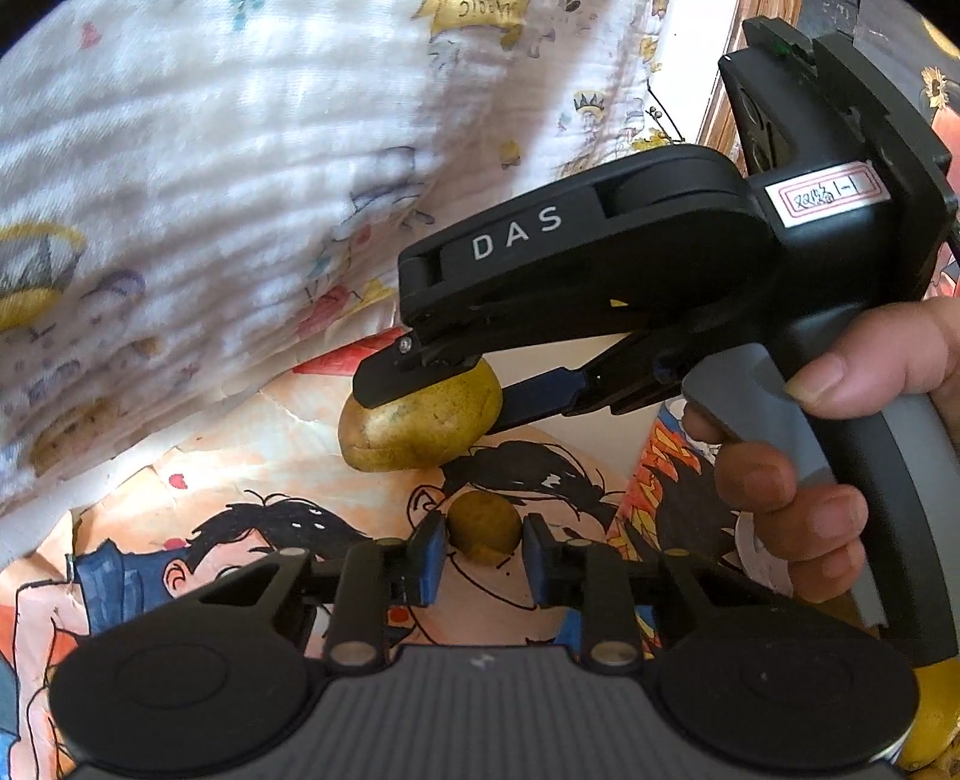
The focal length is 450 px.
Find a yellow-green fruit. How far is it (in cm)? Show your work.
Pixel: (435, 423)
Edge pixels: (340, 445), (502, 401)
Apparent span = √((502 - 340)² + (445 - 401)²) = 168 px
Real span ≈ 6.8 cm
Depth = focal length · real span / apparent span = 450 · 6.8 / 168 = 18.2 cm
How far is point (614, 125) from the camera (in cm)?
27.6
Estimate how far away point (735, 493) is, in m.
0.104
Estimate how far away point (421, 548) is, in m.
0.107
